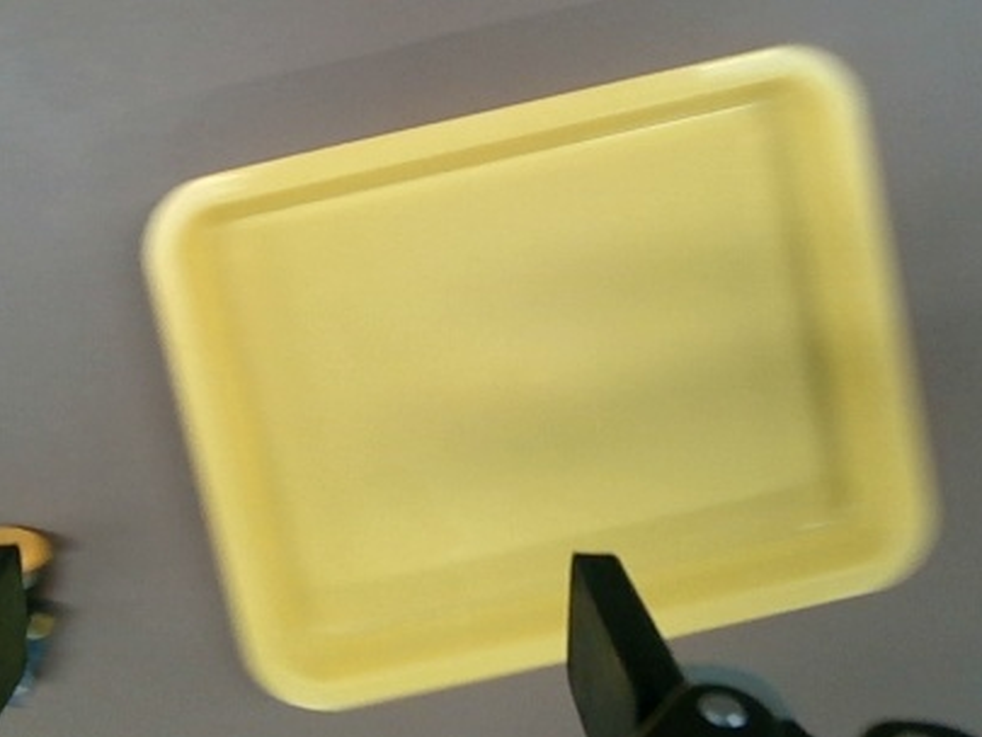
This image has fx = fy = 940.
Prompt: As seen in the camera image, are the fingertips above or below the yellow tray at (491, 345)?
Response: below

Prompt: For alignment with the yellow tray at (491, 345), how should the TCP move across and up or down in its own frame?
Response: right 7.3 centimeters, down 2.9 centimeters

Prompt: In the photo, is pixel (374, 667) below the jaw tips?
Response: yes

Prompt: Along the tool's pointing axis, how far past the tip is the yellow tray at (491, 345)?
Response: 29.5 centimeters

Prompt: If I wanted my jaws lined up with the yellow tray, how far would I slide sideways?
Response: right 7.3 centimeters

